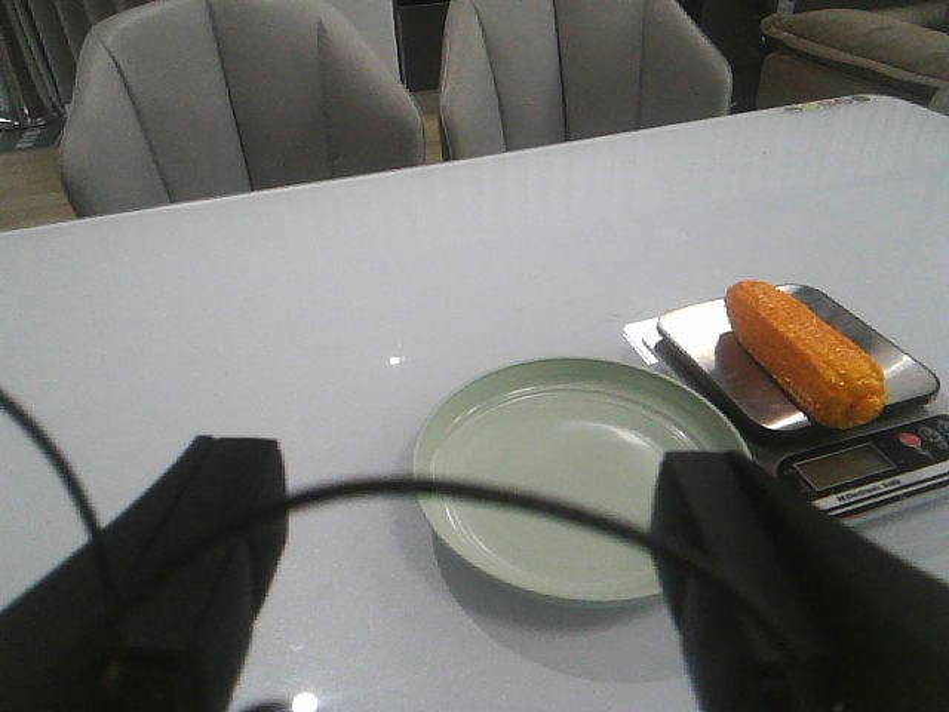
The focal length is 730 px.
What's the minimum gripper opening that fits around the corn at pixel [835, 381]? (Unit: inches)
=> 1.8
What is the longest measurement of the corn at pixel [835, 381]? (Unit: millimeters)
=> 126
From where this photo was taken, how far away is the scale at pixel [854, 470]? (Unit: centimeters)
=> 42.2
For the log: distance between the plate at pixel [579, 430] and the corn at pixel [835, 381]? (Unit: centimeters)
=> 15.6
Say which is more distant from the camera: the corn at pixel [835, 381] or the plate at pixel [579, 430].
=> plate
